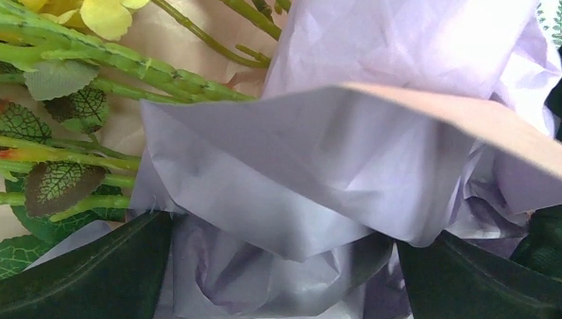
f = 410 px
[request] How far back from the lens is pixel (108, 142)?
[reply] Maybe 0.15 m.
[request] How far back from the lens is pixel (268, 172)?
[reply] Maybe 0.10 m.
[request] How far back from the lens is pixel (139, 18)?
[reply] Maybe 0.15 m.
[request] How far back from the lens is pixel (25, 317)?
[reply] Maybe 0.07 m.
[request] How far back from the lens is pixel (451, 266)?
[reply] Maybe 0.10 m.
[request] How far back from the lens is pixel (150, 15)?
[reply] Maybe 0.15 m.
